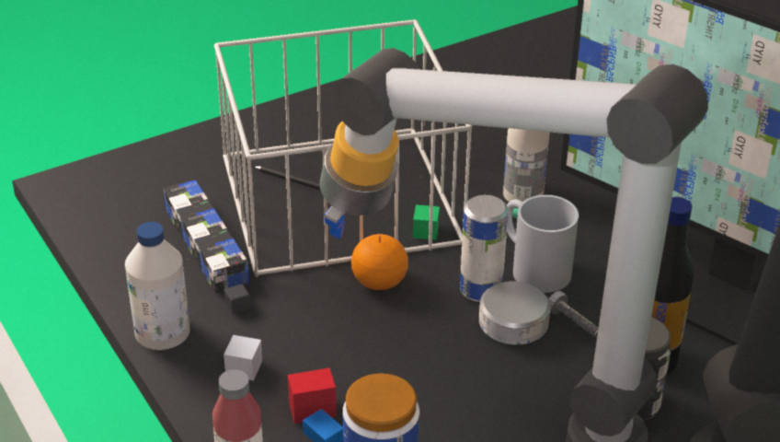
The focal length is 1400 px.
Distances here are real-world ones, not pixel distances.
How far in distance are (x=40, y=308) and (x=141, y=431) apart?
0.433 m

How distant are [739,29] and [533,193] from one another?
1.384 ft

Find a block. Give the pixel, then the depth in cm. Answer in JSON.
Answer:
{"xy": [244, 355], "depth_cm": 161.5}

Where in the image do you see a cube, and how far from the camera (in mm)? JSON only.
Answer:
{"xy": [424, 222], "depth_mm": 1824}

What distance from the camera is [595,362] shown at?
146.3 centimetres

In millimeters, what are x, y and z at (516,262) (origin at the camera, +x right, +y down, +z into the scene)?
(159, 53, 1762)

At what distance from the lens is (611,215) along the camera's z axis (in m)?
1.883

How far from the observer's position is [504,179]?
74.92 inches

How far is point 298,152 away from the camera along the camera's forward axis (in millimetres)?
1675

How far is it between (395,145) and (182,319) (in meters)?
0.359

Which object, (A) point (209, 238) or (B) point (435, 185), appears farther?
(B) point (435, 185)

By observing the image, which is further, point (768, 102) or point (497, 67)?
point (497, 67)

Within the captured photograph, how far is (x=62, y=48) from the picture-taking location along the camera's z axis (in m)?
3.740

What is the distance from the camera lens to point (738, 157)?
5.392 ft

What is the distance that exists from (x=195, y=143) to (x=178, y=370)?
1.527 ft

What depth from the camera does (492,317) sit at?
5.481ft

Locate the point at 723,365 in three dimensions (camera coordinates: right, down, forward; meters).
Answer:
(0.346, 0.149, 1.449)

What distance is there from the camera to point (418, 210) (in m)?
1.838

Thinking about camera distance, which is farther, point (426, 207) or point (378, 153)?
point (426, 207)
